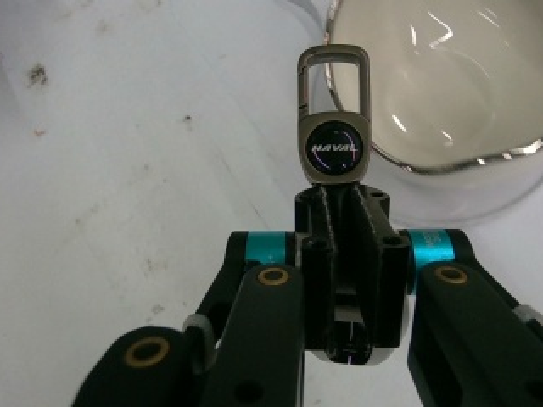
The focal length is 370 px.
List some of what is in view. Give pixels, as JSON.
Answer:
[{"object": "small metal key fob", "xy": [331, 128]}]

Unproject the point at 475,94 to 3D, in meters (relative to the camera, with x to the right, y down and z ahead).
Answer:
(0.131, -0.070, 0.226)

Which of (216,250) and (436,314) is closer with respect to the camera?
(436,314)

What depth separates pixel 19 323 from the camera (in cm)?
29.5

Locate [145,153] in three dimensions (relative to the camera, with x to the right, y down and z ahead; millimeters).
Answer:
(-98, -39, 295)

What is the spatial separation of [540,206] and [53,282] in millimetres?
349

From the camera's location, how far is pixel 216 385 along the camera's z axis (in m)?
0.049

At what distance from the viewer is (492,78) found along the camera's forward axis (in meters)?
0.217

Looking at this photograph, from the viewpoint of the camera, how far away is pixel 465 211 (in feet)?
0.711

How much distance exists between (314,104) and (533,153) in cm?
14.6

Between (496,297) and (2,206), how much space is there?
36.8 centimetres

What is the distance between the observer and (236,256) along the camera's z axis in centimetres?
9.0

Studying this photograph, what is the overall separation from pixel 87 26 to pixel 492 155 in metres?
0.344

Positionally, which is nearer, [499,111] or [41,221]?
[499,111]

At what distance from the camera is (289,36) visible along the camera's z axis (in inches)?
11.13

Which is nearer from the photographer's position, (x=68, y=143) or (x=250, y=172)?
(x=250, y=172)

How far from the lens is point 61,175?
31.1cm

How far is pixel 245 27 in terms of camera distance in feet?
0.964
